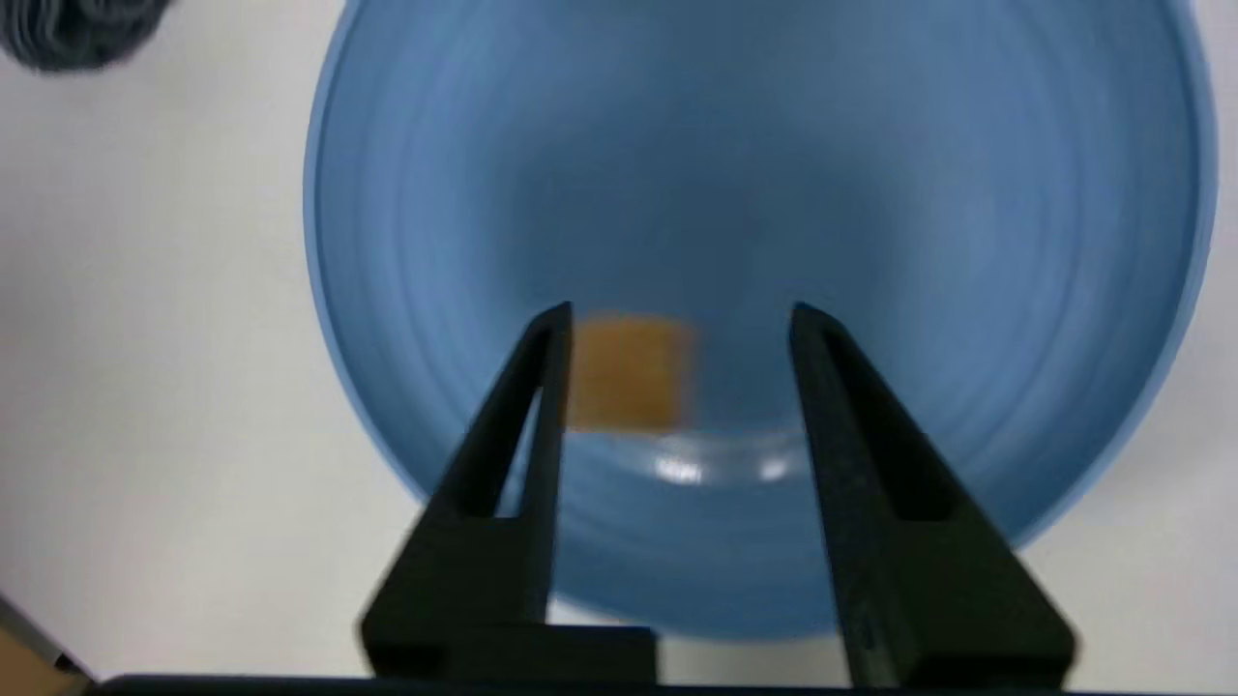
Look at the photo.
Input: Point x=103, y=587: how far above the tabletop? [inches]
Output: 0.0 inches.
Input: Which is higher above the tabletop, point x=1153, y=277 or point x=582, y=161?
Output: Point x=1153, y=277.
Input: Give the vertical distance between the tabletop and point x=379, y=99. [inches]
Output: 0.6 inches.
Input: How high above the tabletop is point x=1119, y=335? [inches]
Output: 0.7 inches.
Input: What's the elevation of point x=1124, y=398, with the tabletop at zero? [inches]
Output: 0.9 inches.
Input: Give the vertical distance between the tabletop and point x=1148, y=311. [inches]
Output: 0.8 inches.
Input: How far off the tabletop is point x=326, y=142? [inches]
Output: 0.8 inches.
